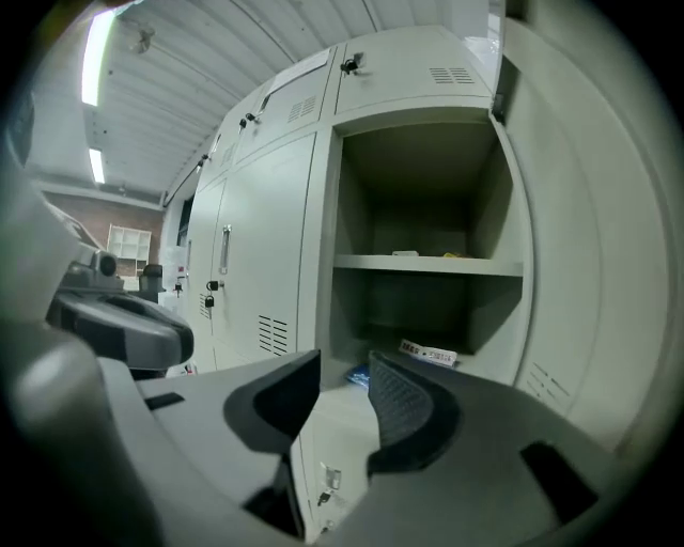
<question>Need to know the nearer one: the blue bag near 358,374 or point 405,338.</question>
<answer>the blue bag near 358,374</answer>
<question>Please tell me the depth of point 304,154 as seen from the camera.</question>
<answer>around 22.8 cm</answer>
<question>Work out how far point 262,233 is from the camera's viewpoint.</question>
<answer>around 25.5 cm</answer>
